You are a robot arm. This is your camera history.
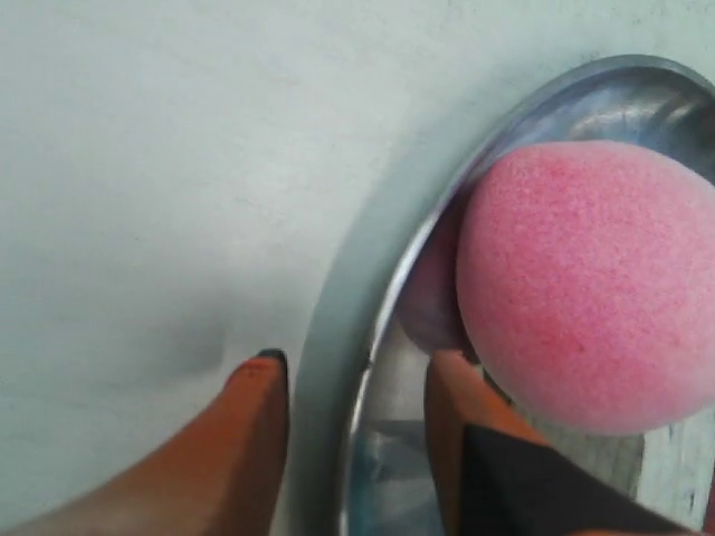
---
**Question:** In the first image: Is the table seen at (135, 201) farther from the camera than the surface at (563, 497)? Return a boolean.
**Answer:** true

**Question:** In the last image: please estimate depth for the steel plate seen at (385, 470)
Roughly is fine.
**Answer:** about 14 cm

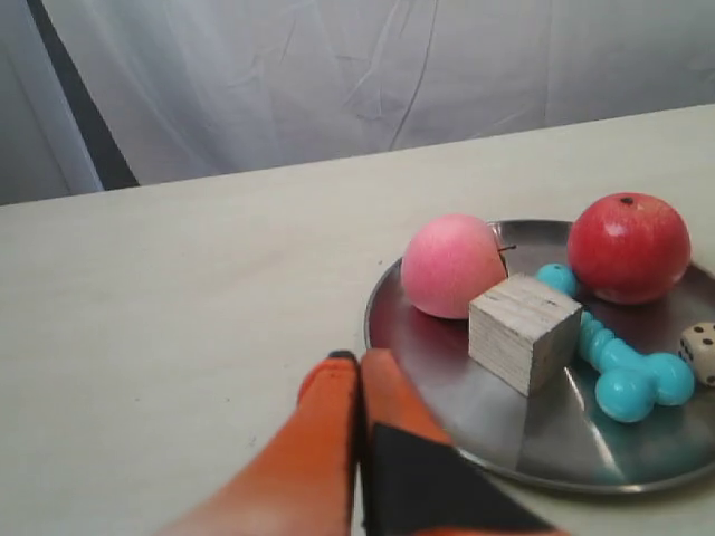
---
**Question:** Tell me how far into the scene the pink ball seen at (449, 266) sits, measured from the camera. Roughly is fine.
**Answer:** about 39 cm

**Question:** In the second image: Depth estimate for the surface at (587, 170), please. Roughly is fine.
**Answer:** about 63 cm

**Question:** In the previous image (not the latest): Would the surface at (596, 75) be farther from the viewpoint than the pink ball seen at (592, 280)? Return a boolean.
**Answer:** true

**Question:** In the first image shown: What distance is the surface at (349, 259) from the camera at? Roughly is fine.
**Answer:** about 15 cm

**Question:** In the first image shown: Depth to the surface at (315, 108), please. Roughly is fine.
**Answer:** about 14 cm

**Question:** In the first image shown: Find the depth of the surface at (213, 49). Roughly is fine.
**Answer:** about 13 cm

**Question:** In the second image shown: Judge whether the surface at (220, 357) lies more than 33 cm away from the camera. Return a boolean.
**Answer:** true

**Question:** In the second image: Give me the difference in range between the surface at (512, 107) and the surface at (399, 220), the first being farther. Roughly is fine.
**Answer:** about 29 cm

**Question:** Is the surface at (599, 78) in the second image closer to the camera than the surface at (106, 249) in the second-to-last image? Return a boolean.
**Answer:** false

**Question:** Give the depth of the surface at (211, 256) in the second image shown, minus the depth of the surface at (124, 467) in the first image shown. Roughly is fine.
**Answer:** 42 cm

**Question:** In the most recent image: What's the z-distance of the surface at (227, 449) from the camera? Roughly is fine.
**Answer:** about 35 cm

